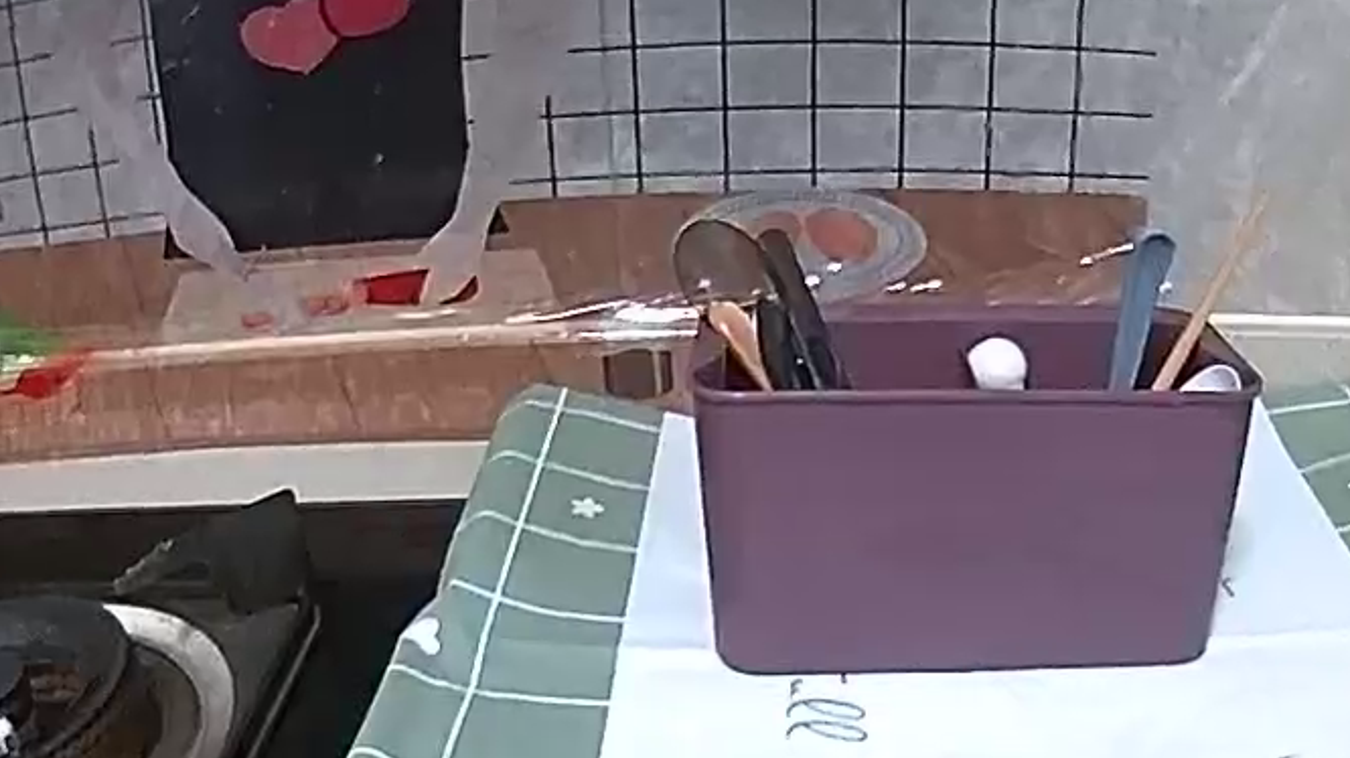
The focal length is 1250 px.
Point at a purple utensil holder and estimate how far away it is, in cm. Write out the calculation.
Pixel: (911, 517)
Endpoints: (702, 492), (1237, 481)
Apparent span = √((1237 - 702)² + (492 - 481)²) = 535 px
Actual span ≈ 18.1 cm
Depth = focal length · actual span / apparent span = 1250 · 18.1 / 535 = 42.3 cm
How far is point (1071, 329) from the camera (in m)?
0.461
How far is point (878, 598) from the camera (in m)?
0.426
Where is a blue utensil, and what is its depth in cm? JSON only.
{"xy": [1148, 270], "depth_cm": 41.4}
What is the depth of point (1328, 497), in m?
0.528
